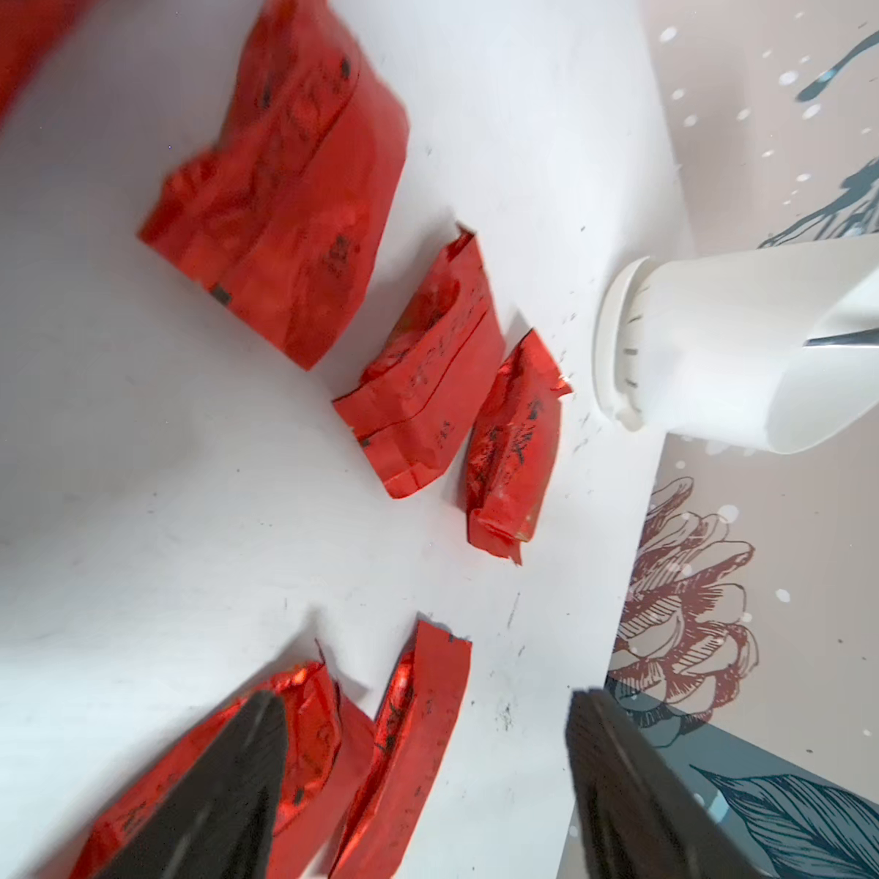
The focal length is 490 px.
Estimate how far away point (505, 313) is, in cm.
24.9
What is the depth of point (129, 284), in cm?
12.0
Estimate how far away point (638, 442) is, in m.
0.44
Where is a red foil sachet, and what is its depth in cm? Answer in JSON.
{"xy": [270, 214], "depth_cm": 12.2}
